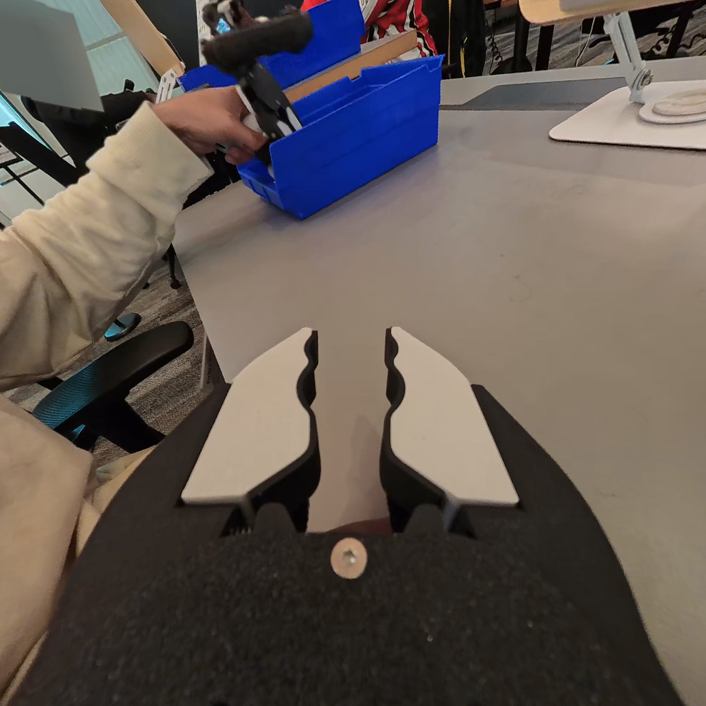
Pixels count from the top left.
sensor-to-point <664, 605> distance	114 millimetres
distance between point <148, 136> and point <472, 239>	393 millimetres
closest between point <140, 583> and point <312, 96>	point <140, 583>
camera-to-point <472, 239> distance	295 millimetres
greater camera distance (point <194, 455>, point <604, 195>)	point <604, 195>
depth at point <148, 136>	351 millimetres
